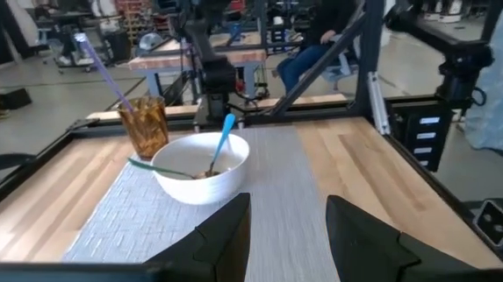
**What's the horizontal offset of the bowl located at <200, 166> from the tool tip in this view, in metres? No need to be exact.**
0.14m to the left

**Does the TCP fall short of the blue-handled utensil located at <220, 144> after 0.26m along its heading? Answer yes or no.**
yes

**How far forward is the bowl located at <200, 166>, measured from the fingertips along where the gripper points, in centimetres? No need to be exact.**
about 39cm

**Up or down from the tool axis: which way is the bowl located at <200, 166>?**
down

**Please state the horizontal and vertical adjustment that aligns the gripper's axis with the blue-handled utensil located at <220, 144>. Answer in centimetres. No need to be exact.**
10cm to the left, 9cm down

